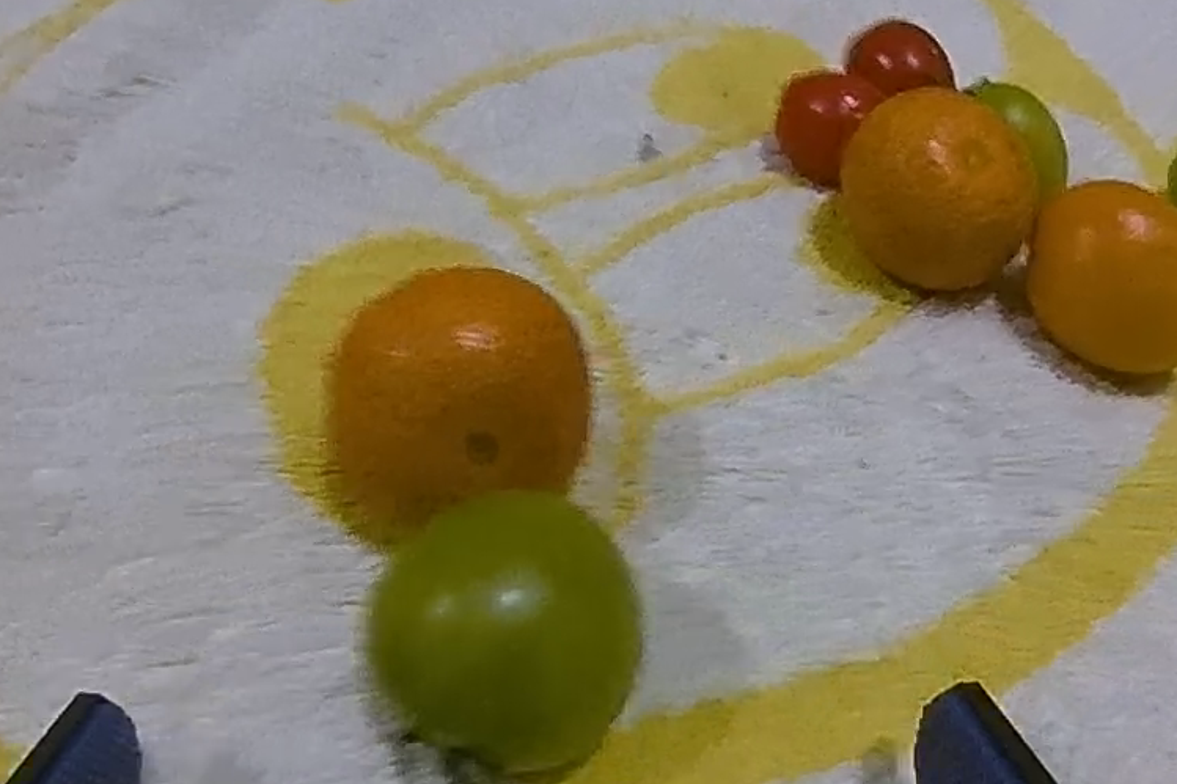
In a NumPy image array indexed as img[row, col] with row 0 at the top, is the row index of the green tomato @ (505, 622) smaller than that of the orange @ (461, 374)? no
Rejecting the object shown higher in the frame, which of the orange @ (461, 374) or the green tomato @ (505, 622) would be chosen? the green tomato
